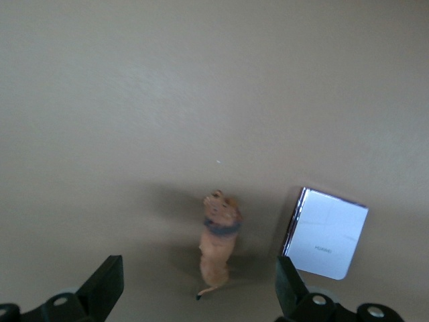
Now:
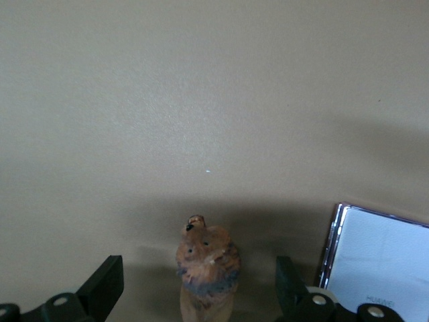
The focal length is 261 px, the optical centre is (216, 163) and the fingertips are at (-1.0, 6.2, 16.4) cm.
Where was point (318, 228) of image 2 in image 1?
[289, 203]
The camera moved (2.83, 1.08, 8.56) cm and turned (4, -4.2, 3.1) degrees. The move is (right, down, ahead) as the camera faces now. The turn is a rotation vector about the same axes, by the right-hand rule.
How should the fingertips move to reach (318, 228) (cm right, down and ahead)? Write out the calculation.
In image 1: (289, 203)
Lens distortion: small, but the parallax is too slight for a reliable depth
Estimated depth ≈ 18.2 cm
Right of the camera = (x - centre x) * depth / focal length = (318 - 216) * 18.2 / 261 = 7.1 cm
Down from the camera = (y - centre y) * depth / focal length = (228 - 163) * 18.2 / 261 = 4.5 cm
From the fingertips = (right, down, depth) - fingertips = (7.1, 4.5, 18.2) - (-1.0, 6.2, 16.4) = (8.1, -1.7, 1.8) cm
Would the fingertips close on that exact spot? no
